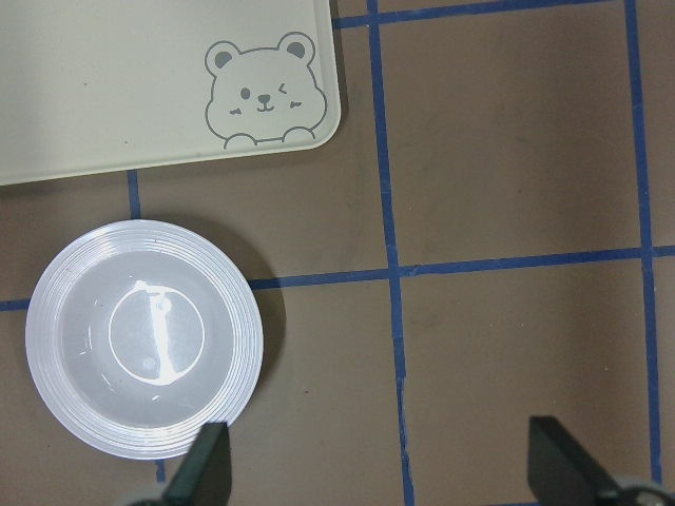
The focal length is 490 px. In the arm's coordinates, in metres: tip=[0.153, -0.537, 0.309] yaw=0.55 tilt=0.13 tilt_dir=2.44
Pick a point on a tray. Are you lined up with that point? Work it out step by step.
Tray: pixel (113, 84)
Where the gripper would land: (367, 316)
Offset right in the picture ≈ -0.239 m
Offset up in the picture ≈ 0.231 m
Picture right, in the arm's axes = (cos(yaw), sin(yaw)) = (cos(0.55), sin(0.55)) = (0.853, 0.523)
Picture up, in the arm's axes = (-sin(yaw), cos(yaw)) = (-0.523, 0.853)
Move = offset right · picture right + offset up · picture up = -0.239 · (0.853, 0.523) + 0.231 · (-0.523, 0.853) = (-0.325, 0.072) m
New position = tip + move = (0.153, -0.537) + (-0.325, 0.072) = (-0.172, -0.465) m
Length of the move = √((-0.325)² + 0.072²) = 0.333 m
Lined up (within 0.02 m)? 0.333 ≥ 0.02, so no
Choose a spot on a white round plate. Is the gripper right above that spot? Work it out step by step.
White round plate: pixel (143, 329)
Where the gripper would land: (367, 316)
Offset right in the picture ≈ -0.221 m
Offset up in the picture ≈ -0.008 m
Picture right, in the arm's axes = (cos(yaw), sin(yaw)) = (cos(0.55), sin(0.55)) = (0.853, 0.523)
Picture up, in the arm's axes = (-sin(yaw), cos(yaw)) = (-0.523, 0.853)
Move = offset right · picture right + offset up · picture up = -0.221 · (0.853, 0.523) + (-0.008) · (-0.523, 0.853) = (-0.184, -0.122) m
New position = tip + move = (0.153, -0.537) + (-0.184, -0.122) = (-0.031, -0.659) m
Length of the move = √((-0.184)² + (-0.122)²) = 0.221 m
Lined up (within 0.02 m)? 0.221 ≥ 0.02, so no
